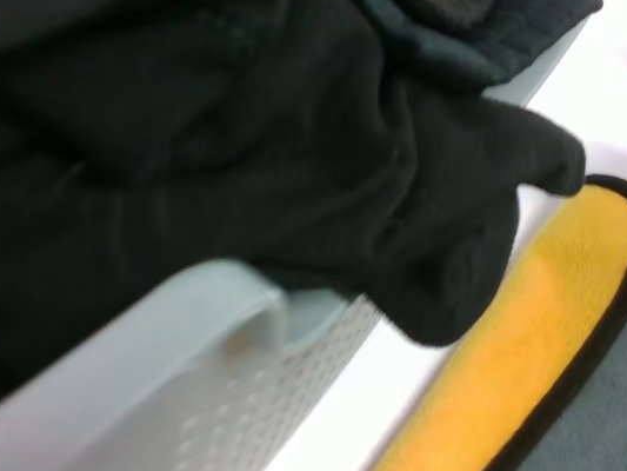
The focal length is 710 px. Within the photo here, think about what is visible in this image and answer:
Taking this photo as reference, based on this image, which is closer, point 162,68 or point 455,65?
point 162,68

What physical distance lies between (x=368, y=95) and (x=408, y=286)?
3.4 centimetres

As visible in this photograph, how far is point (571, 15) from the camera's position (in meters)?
0.177

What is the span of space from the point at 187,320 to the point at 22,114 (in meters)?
0.039

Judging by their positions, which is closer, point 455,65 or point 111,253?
point 111,253

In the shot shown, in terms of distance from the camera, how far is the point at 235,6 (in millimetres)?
107

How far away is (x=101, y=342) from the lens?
8.0cm

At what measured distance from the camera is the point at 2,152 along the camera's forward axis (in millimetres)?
98

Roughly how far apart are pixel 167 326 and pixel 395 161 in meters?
0.052

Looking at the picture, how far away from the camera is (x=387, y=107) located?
5.01 inches

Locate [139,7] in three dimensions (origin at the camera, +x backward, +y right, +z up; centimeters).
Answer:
(-9.9, -2.4, 3.1)

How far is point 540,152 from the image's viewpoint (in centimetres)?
14.2

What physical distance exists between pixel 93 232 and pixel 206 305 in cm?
2.3

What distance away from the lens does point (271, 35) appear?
0.112m

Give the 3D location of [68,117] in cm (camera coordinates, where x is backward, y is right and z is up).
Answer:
(-9.6, -3.3, 1.6)

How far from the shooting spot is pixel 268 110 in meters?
0.112
